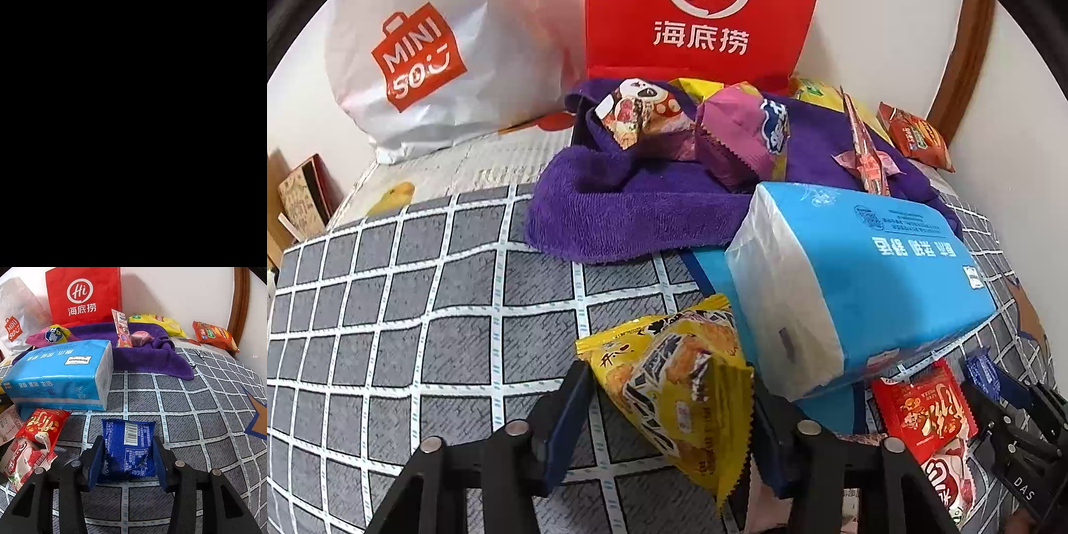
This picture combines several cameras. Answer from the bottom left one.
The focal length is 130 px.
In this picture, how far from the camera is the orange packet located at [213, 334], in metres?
around 0.333 metres
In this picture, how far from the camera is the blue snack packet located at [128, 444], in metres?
around 0.105 metres
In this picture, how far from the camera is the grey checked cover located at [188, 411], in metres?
around 0.148 metres
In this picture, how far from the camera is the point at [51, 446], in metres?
around 0.093 metres
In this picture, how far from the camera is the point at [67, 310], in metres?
around 0.281 metres
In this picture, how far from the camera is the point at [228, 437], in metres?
around 0.119 metres
